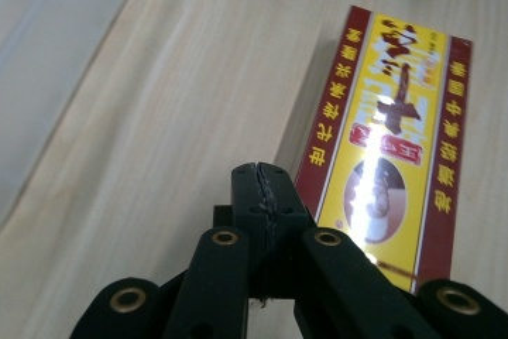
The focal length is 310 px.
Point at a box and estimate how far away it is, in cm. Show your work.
Location: (378, 177)
Edge pixels: (313, 128), (459, 171)
Size in the image = sqrt((459 - 313)**2 + (171 - 128)**2) = 152 px
Real size ~ 5.7 cm
Depth = focal length * real size / size in the image = 310 * 5.7 / 152 = 11.6 cm
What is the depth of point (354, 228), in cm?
10.5
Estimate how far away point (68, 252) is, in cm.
12.3
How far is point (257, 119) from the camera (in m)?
0.149
